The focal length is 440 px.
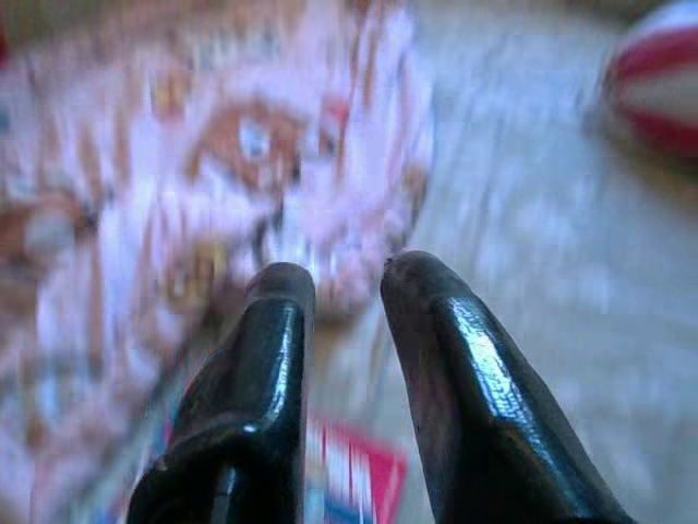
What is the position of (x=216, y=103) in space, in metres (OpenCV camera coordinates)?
(-0.205, -0.241, 0.682)

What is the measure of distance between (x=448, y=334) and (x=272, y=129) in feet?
2.06

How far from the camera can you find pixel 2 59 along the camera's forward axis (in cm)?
72.6

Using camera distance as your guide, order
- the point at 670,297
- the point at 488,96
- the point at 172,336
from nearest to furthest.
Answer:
the point at 172,336 < the point at 670,297 < the point at 488,96

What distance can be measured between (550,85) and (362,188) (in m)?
0.51

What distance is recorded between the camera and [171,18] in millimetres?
864

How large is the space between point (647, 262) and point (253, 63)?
0.69 meters

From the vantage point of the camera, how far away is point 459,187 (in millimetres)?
606

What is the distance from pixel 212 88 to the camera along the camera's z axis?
715 mm

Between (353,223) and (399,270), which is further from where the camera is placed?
(353,223)

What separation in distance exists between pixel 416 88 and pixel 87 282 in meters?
0.57

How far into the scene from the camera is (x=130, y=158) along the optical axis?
0.58 m

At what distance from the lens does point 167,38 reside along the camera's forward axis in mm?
815

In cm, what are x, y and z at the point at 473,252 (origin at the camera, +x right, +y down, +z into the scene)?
(15.2, -0.6, 52.7)

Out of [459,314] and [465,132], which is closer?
[459,314]

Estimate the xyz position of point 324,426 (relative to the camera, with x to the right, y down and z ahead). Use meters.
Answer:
(-0.020, 0.144, 0.374)

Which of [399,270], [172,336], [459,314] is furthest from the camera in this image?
[172,336]

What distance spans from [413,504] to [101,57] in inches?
32.87

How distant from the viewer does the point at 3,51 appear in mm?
732

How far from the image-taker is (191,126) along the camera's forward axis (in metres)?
0.64

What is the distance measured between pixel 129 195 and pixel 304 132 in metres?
0.28

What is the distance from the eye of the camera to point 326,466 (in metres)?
0.35
